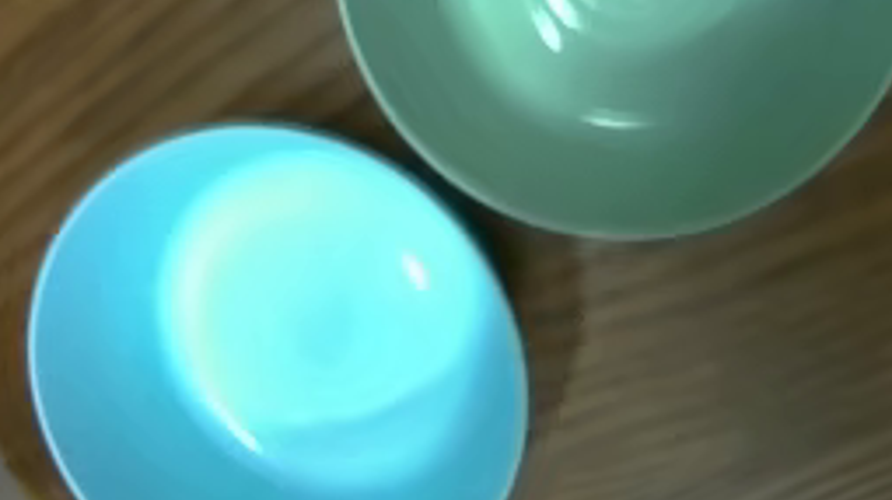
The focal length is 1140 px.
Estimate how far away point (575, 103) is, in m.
0.285
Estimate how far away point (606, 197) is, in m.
0.258
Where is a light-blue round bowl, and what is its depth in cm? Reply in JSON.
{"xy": [271, 333], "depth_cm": 30.9}
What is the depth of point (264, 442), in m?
0.314
